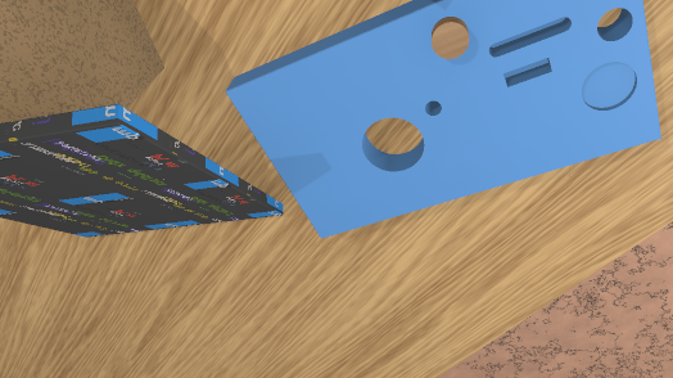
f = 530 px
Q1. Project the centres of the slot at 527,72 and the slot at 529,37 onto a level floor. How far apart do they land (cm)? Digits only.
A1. 1.7

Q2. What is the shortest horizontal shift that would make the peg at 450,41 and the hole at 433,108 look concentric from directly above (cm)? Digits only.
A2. 3.8

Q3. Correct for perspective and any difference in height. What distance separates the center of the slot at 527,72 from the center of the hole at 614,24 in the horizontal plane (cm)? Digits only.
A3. 4.2

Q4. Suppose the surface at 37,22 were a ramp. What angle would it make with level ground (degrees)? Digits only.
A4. 90

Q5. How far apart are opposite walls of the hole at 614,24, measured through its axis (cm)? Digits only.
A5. 1.5

